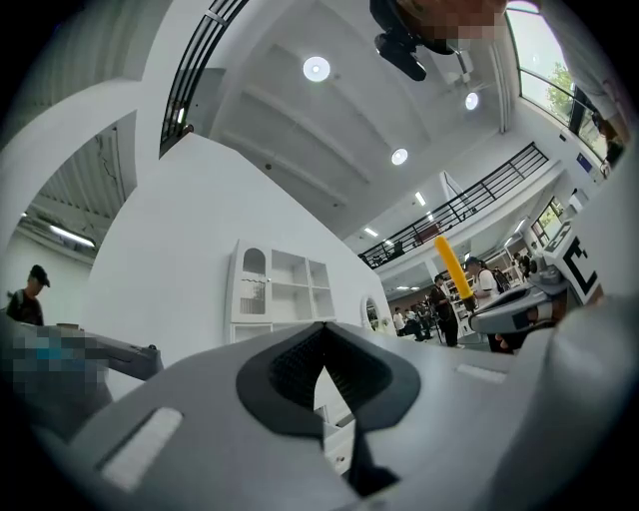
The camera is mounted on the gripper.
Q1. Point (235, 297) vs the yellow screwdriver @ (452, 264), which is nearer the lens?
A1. yellow screwdriver @ (452, 264)

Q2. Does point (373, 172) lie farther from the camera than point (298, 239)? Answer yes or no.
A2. yes

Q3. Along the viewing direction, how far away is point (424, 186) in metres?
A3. 5.20

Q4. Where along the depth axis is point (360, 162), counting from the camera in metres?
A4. 4.67

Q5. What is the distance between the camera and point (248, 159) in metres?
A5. 3.85

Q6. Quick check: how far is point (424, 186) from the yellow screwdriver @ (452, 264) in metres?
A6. 7.05

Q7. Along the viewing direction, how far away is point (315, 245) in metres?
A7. 2.17

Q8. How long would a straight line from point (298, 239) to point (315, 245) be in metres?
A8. 0.29

